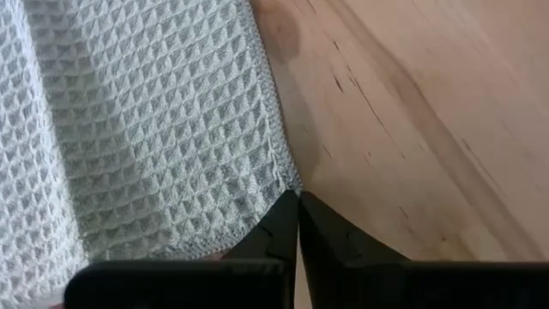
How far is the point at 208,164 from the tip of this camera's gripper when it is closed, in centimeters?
4.1

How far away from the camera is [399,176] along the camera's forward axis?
9.6 centimetres

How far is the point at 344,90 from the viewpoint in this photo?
0.099 m

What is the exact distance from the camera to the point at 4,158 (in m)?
0.124

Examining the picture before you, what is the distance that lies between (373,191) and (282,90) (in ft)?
0.161

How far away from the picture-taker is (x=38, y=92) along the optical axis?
0.121 meters

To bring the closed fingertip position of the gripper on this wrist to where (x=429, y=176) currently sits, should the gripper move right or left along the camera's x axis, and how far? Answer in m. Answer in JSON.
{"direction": "right", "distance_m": 0.042}

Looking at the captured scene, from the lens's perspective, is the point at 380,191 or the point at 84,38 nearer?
the point at 380,191

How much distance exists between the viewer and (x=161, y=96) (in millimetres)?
119

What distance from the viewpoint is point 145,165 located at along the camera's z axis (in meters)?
0.118

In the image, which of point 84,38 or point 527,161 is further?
point 84,38

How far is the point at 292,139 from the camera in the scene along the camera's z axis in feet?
0.339

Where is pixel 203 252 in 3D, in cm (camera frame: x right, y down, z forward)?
(-2.9, 3.8, 10.9)

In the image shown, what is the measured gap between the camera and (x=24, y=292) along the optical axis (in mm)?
115

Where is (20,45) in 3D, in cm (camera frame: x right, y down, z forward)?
(-11.5, -5.0, 12.3)

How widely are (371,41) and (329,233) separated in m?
0.069

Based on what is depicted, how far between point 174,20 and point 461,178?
128 millimetres

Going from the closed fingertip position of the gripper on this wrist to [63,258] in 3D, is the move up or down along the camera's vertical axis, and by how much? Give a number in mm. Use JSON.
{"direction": "down", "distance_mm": 23}

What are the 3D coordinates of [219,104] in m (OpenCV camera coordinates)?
(-0.023, -0.021, 0.113)

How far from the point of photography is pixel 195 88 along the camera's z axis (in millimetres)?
116

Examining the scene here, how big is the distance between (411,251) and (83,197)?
0.424 ft

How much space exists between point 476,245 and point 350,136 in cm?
5.6

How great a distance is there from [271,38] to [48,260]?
0.432 ft

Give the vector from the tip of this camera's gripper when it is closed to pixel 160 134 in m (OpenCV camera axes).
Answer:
(-0.059, -0.029, 0.008)

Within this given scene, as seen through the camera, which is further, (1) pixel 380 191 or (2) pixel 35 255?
(2) pixel 35 255
